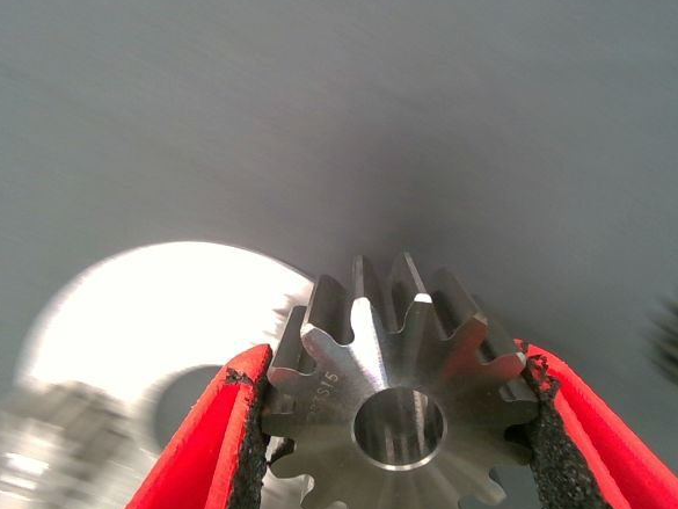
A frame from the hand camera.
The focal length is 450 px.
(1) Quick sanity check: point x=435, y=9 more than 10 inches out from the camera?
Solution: No
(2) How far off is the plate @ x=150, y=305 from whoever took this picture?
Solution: Around 6.7 inches
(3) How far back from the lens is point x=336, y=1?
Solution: Around 6.3 inches
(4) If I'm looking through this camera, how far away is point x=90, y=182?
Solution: Around 6.4 inches
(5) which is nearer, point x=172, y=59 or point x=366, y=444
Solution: Point x=366, y=444
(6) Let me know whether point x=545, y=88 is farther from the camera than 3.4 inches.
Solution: Yes
